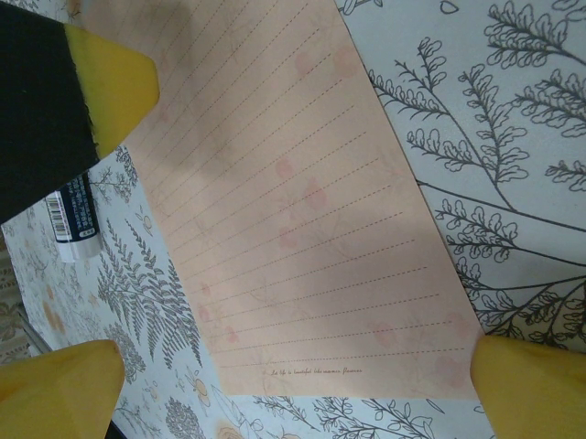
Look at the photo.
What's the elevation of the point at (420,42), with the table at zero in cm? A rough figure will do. 0 cm
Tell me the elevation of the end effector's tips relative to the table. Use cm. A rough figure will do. 3 cm
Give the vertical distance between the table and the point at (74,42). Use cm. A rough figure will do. 5 cm
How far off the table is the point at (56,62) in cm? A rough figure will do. 5 cm
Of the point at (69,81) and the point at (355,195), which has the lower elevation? The point at (355,195)
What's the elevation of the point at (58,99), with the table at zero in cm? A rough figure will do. 6 cm
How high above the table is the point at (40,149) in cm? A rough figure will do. 6 cm
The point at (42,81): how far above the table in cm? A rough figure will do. 6 cm
